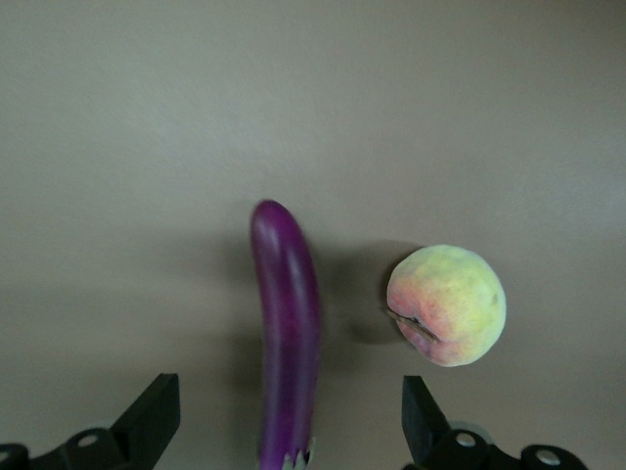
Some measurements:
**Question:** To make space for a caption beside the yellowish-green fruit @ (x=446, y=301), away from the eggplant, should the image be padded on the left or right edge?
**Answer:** right

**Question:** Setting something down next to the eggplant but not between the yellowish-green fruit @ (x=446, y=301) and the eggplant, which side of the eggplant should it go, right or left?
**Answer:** left

